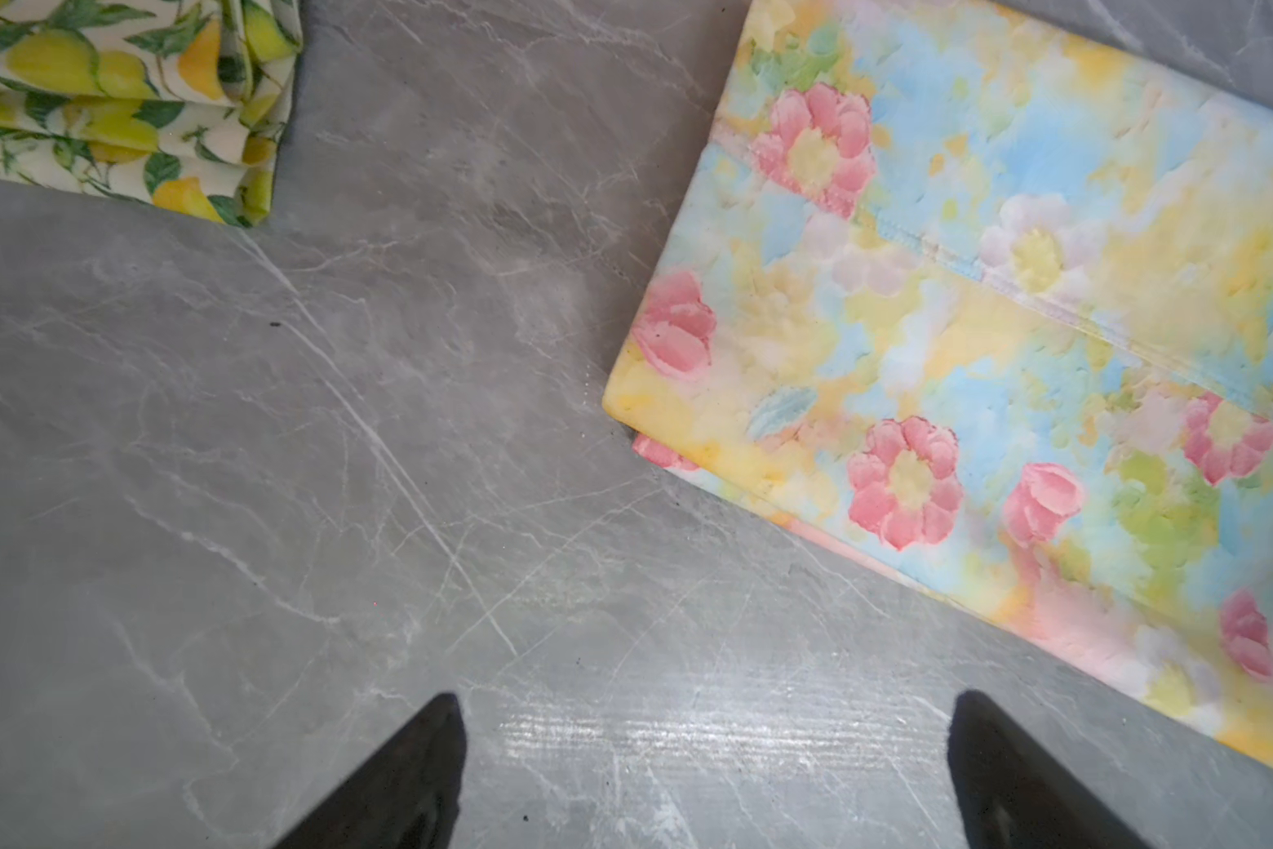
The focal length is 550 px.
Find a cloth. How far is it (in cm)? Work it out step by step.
Position in the image: (1071, 337)
Edges: (998, 624), (1219, 92)
Size in the image = √((1219 − 998)² + (624 − 92)²) = 576 px
Actual size ≈ 20.2 cm
Distance = focal length × actual size / size in the image = 550 × 20.2 / 576 = 19.3 cm
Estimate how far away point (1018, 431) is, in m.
0.212
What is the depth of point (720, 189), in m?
0.197
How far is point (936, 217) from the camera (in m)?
0.206
